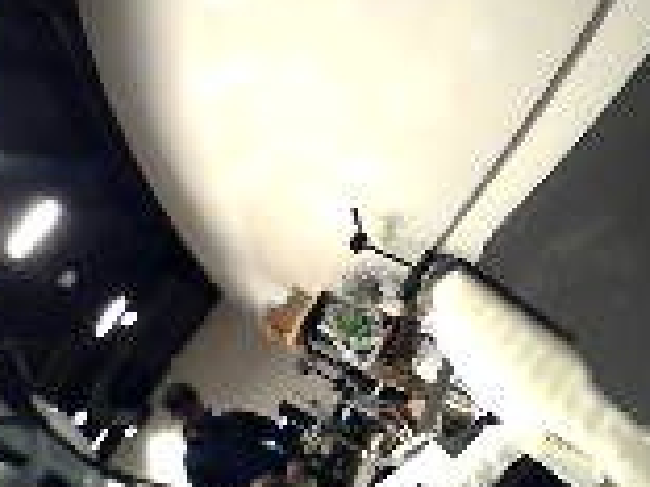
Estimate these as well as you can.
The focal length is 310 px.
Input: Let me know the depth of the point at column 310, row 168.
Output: 1527mm.
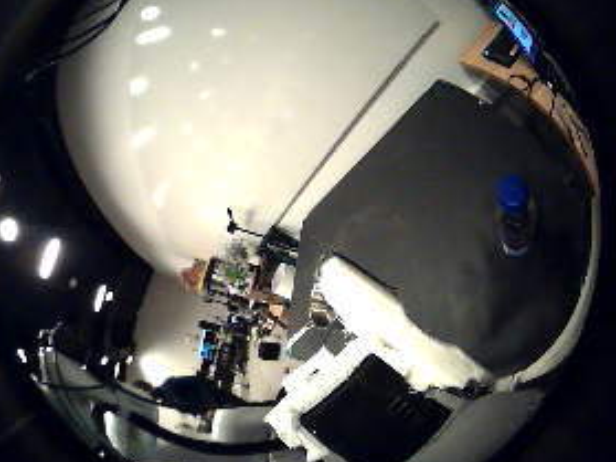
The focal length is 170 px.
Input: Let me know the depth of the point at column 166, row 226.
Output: 1713mm.
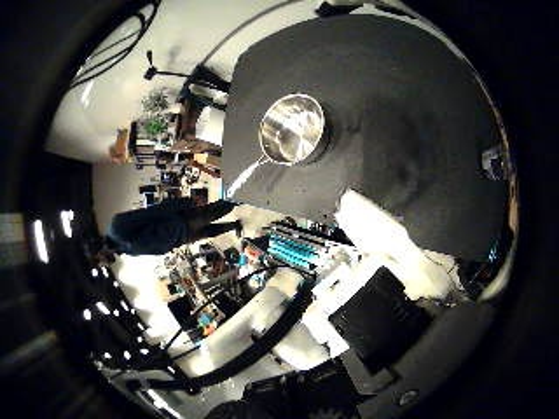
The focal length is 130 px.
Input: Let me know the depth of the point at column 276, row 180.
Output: 438mm.
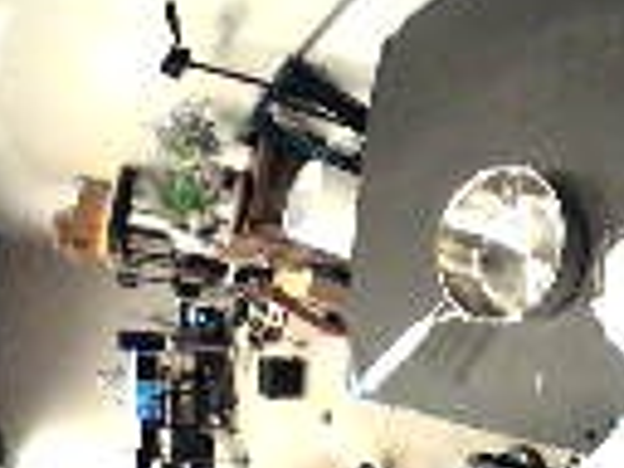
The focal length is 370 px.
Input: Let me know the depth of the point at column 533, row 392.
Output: 368mm.
